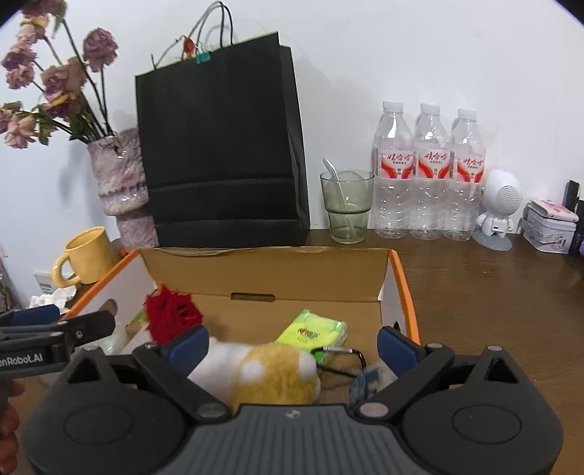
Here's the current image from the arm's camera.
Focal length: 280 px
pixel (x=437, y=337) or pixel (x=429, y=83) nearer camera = pixel (x=437, y=337)
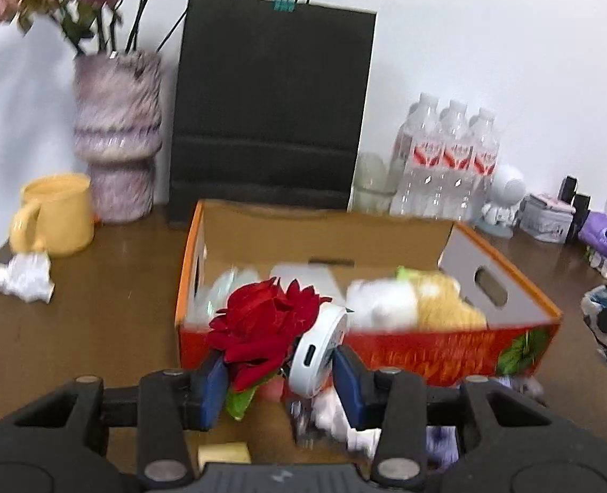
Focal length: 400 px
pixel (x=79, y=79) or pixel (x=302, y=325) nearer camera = pixel (x=302, y=325)
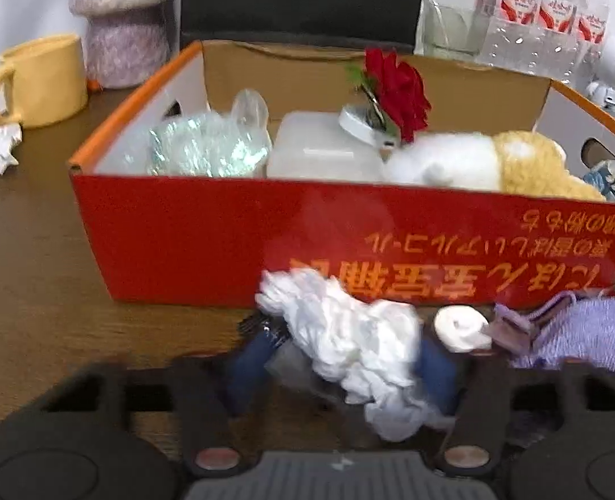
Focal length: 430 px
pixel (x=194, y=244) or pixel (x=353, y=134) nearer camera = pixel (x=194, y=244)
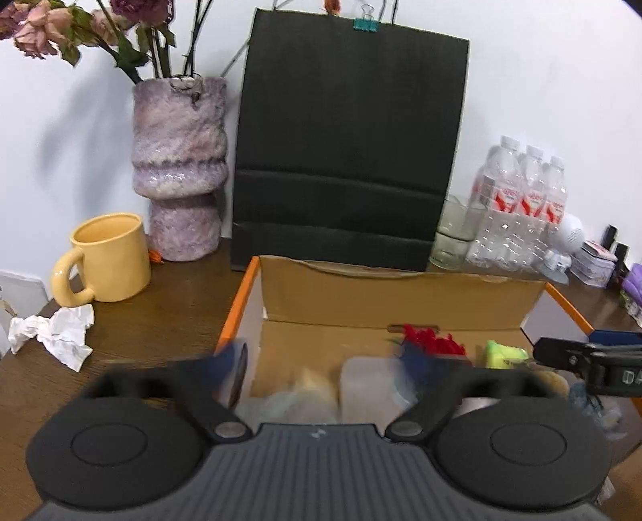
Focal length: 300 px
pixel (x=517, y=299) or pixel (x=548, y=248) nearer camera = pixel (x=517, y=299)
